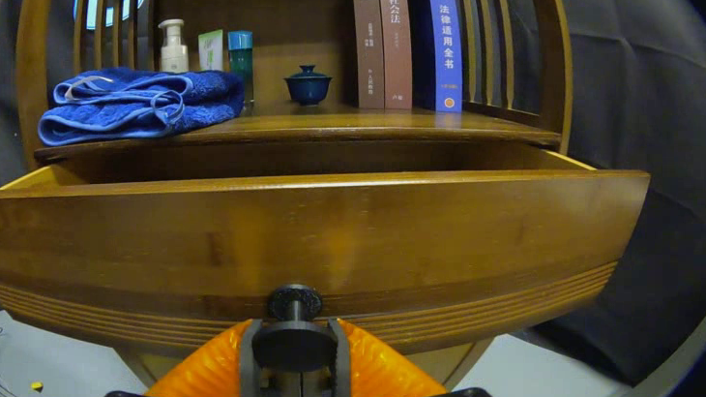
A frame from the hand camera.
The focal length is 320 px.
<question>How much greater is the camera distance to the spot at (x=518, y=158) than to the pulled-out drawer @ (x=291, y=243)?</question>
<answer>156 millimeters.</answer>
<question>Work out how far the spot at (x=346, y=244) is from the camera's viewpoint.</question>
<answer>138 millimeters.</answer>
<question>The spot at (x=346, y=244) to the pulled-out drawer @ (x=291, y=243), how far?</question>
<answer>24 millimeters.</answer>
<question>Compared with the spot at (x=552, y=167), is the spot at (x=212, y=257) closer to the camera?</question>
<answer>Yes.</answer>
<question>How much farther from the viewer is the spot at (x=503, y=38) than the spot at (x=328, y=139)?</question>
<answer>86 millimeters.</answer>
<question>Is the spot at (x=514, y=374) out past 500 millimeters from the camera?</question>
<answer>No.</answer>
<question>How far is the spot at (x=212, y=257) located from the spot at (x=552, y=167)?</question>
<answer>280 millimeters.</answer>
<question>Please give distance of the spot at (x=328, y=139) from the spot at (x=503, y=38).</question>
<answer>295 millimeters.</answer>
